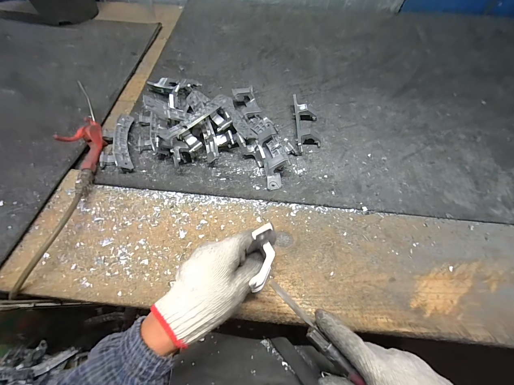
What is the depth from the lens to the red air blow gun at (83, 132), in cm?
48.4
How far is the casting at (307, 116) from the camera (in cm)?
52.9
